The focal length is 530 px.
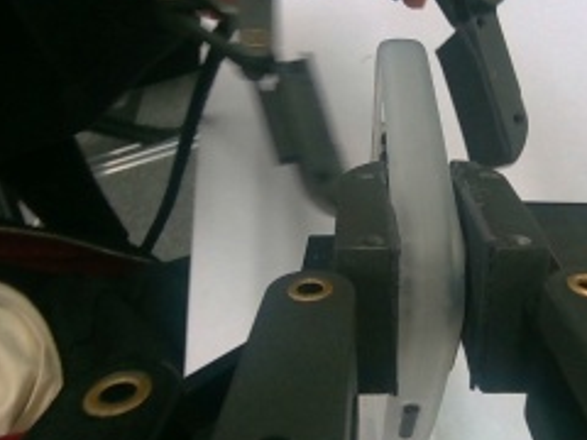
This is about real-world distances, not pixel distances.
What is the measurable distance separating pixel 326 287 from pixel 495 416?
0.183 metres

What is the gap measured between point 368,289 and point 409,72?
0.248 ft

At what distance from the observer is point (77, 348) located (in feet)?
1.173

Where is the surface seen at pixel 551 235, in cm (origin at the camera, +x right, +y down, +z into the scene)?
(12.6, 0.8, 24.4)

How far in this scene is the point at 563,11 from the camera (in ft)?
1.117

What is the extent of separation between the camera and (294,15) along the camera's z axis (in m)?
0.443

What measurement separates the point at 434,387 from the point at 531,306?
2.9 cm

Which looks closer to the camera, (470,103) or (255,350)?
(255,350)

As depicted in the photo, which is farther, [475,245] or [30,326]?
[30,326]

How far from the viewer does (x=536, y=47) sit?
1.083ft

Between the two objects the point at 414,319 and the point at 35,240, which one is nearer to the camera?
the point at 414,319

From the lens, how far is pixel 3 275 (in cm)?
39.8

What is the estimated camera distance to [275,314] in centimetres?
7.2

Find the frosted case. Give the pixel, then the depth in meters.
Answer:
(414, 147), 0.106 meters

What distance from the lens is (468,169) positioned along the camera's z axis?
4.11 inches

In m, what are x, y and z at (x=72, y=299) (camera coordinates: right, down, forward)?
(-0.146, 0.054, 0.387)

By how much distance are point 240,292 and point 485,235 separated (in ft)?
0.786

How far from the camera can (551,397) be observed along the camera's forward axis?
6.7 cm
